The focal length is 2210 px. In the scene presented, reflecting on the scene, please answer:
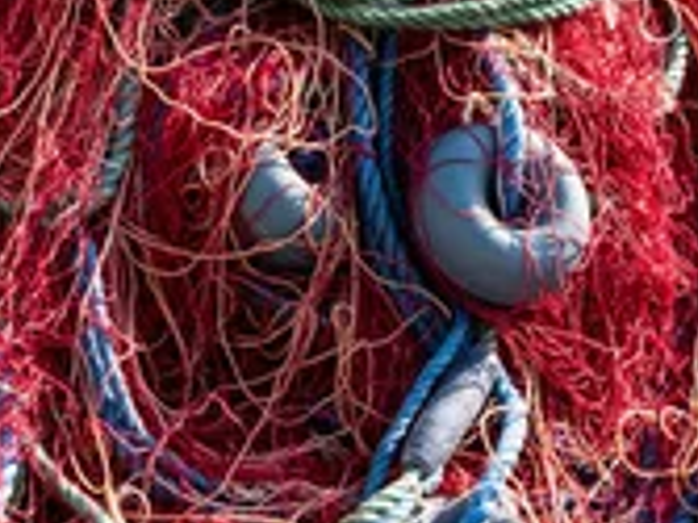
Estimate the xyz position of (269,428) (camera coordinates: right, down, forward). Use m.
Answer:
(-0.10, 0.21, 2.84)

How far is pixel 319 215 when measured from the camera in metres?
2.81

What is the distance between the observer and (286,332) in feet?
9.29

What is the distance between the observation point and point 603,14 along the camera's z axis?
2989 mm

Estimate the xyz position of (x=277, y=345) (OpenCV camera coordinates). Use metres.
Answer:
(-0.09, 0.11, 2.86)

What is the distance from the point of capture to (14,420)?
2640 mm

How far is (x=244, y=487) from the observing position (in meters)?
2.75

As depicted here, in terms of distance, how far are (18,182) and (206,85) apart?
27 centimetres

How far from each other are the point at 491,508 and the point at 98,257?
1.91 ft

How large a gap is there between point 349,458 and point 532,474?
232 mm

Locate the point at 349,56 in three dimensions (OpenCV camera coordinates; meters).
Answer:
(0.00, -0.27, 2.91)

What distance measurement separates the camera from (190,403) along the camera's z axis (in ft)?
9.23

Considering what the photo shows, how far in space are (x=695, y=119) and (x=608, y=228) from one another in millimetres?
309

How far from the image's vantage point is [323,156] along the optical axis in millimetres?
2869

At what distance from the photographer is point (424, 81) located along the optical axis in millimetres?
2924

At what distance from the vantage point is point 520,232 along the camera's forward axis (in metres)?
2.76

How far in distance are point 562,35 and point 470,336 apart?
17.0 inches

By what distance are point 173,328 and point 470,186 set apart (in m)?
0.42
